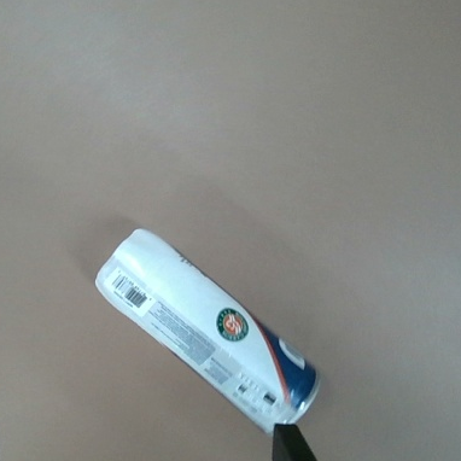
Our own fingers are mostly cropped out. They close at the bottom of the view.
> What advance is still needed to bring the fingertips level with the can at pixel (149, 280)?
around 234mm
